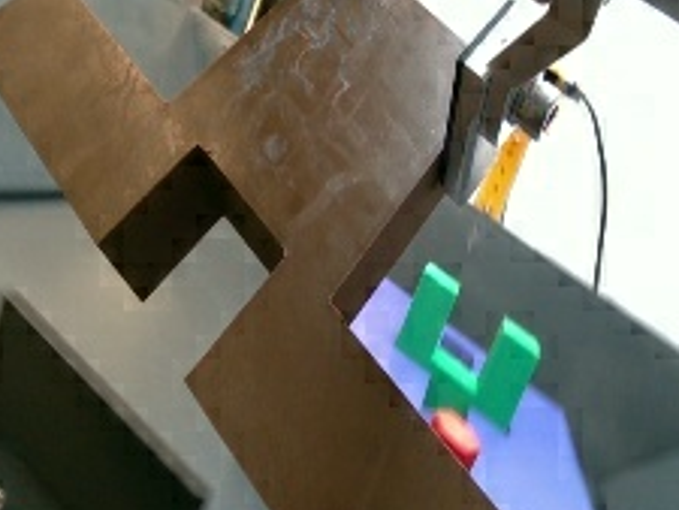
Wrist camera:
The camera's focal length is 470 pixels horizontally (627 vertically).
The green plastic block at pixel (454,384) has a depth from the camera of 37.8 centimetres.
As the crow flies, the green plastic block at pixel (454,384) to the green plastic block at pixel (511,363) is 4.7 centimetres.
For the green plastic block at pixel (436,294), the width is 2.8 centimetres.
